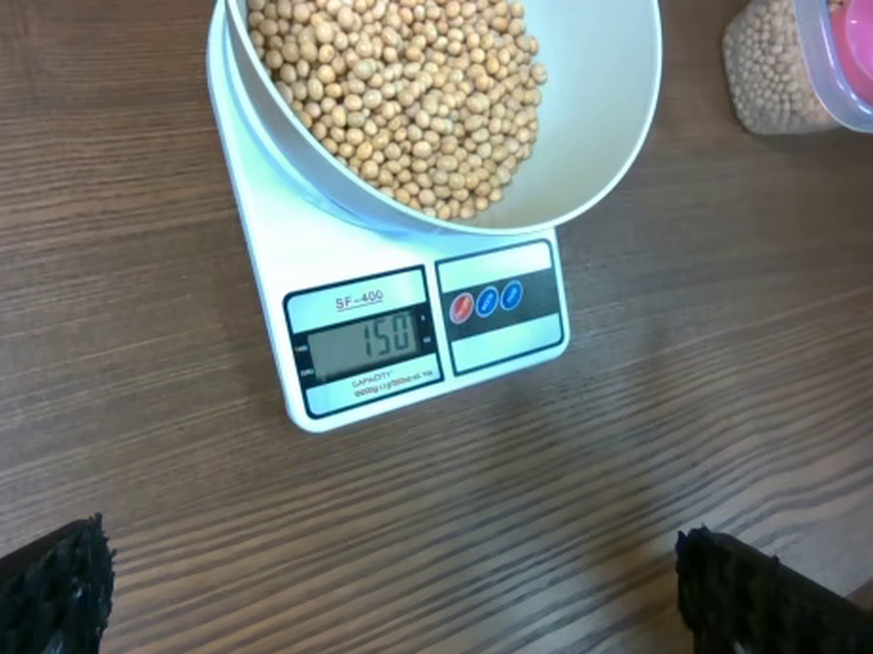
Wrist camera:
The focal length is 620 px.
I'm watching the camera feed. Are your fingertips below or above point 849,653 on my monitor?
Above.
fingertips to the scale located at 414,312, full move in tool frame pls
Right 0.2cm, then down 3.9cm, then forward 18.7cm.
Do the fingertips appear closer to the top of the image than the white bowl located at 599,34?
No.
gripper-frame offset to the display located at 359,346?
Left 2.2cm, then down 4.9cm, then forward 17.1cm.
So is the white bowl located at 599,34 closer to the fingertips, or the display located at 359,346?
display
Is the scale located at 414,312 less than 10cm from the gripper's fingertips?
No.
